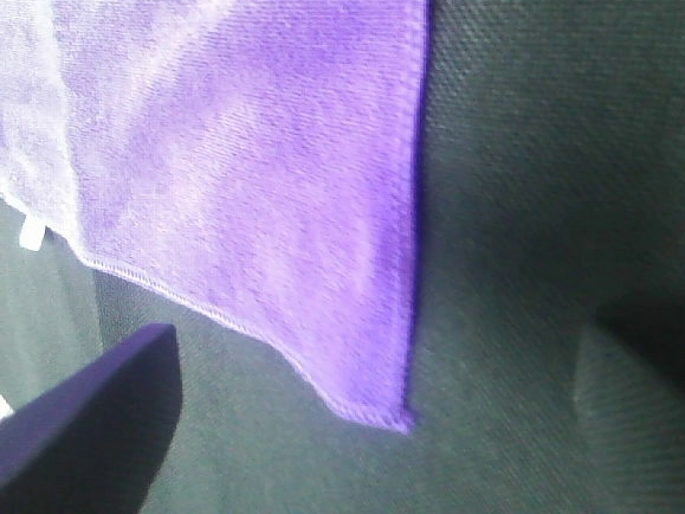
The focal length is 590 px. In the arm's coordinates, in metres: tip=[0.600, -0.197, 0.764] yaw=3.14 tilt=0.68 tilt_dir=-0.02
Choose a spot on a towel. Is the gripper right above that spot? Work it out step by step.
Towel: at (208, 102)
Spot straight below the gripper: (432, 323)
Gap right in the picture: about -0.076 m
Gap up in the picture: about 0.041 m
Picture right, in the arm's axes = (cos(yaw), sin(yaw)) = (cos(3.14), sin(3.14)) = (-1.000, 0.002)
Picture up, in the arm's axes = (-sin(yaw), cos(yaw)) = (-0.002, -1.000)
Move = gap right * picture right + gap up * picture up = -0.076 * (-1.000, 0.002) + 0.041 * (-0.002, -1.000) = (0.076, -0.041) m
Goal = tip + move = (0.600, -0.197) + (0.076, -0.041) = (0.676, -0.238) m
Length of the move = sqrt(0.076^2 + (-0.041)^2) = 0.086 m
Lined up (within 0.02 m)? 0.086 >= 0.02, so no
